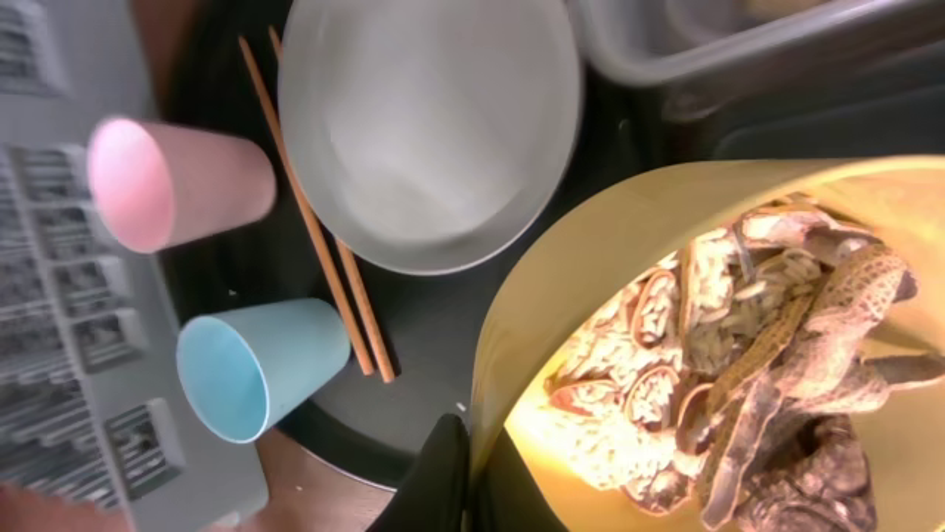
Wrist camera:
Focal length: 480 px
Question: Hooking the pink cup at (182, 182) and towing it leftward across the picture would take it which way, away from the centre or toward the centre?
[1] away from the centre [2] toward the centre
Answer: [1] away from the centre

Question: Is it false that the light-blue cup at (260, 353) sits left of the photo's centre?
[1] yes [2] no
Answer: [2] no

